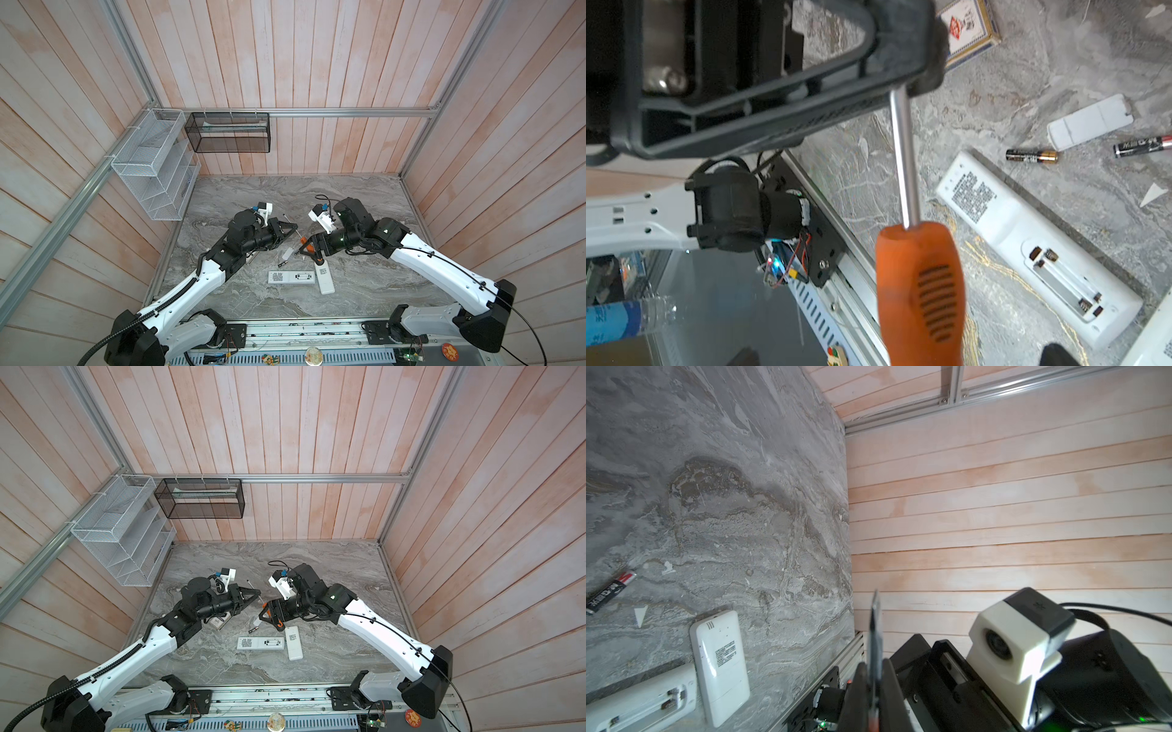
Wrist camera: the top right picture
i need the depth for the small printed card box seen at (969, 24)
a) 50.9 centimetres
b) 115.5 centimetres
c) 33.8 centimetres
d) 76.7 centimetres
c) 33.8 centimetres
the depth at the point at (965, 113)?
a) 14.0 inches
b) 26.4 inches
a) 14.0 inches
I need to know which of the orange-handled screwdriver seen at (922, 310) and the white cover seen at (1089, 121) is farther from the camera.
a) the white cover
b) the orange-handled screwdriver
a) the white cover
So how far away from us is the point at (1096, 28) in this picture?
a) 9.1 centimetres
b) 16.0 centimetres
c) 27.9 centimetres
c) 27.9 centimetres
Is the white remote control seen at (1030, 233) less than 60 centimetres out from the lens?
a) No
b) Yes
b) Yes
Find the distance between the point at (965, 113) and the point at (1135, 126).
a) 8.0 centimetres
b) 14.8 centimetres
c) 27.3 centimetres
b) 14.8 centimetres
